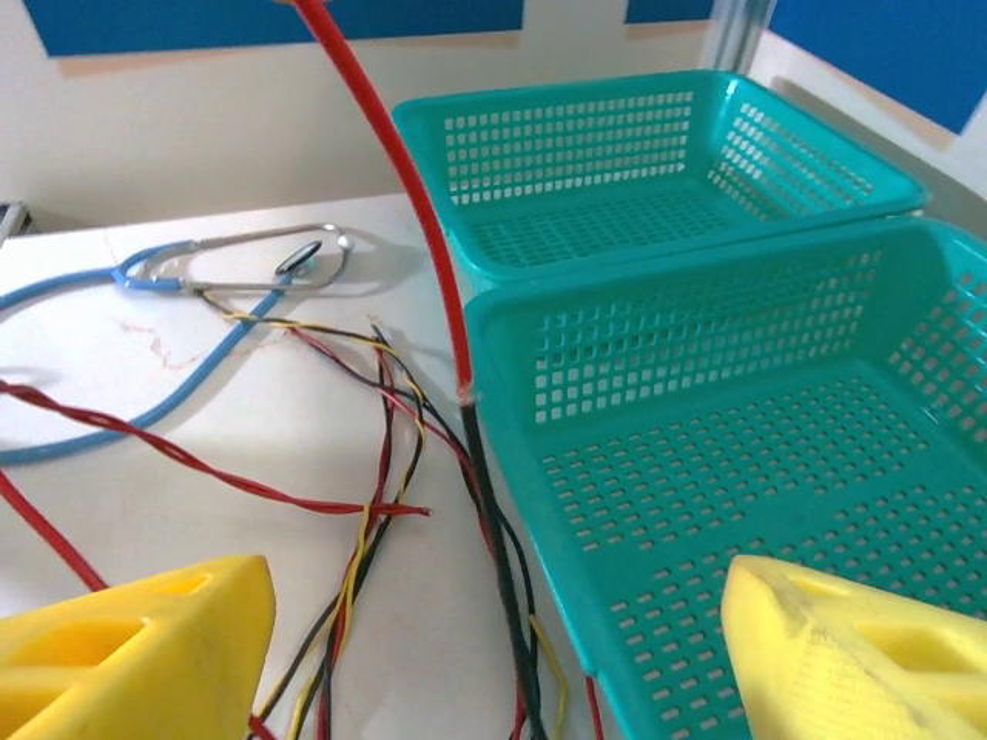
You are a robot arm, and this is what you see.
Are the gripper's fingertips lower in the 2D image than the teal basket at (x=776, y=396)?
Yes
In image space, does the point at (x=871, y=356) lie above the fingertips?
Yes
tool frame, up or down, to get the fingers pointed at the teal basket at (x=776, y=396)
Down
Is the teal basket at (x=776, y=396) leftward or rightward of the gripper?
Right
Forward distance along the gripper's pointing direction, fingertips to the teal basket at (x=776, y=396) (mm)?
303 millimeters
